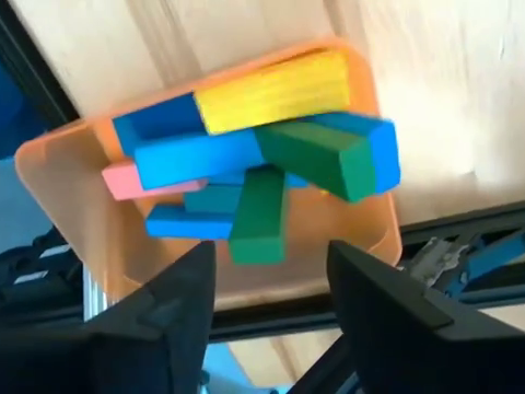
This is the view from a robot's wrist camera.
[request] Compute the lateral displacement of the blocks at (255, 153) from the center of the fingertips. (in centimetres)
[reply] Left: 0.3 centimetres.
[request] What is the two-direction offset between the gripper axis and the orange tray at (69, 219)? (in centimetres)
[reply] Left: 11.5 centimetres; down: 3.2 centimetres.
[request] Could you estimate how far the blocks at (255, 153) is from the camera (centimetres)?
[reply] 19.2 centimetres.
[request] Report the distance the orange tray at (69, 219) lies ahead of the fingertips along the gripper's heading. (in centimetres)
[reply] 10.0 centimetres.
